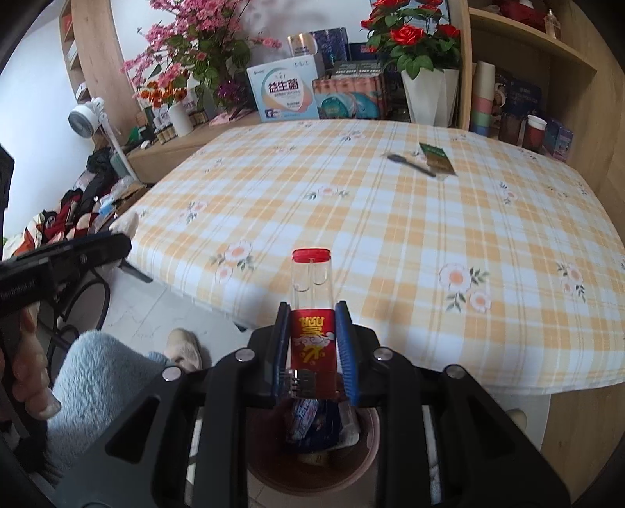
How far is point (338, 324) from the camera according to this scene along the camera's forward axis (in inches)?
4.26

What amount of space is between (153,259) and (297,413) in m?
0.464

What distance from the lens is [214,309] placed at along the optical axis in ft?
0.940

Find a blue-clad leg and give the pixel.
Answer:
(101, 375)

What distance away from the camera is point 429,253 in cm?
25.6

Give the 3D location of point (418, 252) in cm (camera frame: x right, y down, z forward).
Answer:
(12.2, 0.2, 26.0)

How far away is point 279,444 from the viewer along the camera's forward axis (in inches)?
17.02

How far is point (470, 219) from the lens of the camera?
0.280m

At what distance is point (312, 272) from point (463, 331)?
0.545 ft

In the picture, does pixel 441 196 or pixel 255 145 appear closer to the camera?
pixel 441 196

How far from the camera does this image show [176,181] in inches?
21.10

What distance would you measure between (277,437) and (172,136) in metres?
1.502

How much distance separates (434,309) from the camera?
210 mm

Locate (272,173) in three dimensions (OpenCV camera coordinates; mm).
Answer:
(-78, -150, 445)

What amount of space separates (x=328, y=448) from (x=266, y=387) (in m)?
0.516

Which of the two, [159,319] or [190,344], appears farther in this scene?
[159,319]

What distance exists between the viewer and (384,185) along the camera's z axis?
1.171 ft

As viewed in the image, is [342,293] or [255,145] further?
[255,145]
